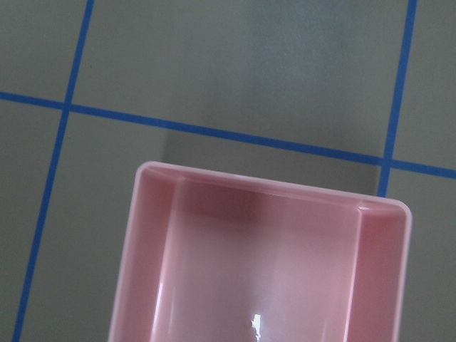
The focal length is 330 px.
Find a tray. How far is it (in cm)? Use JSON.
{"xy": [235, 258], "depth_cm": 39.4}
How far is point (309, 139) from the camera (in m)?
0.397
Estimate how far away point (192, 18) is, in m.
0.423
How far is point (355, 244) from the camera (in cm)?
38.2
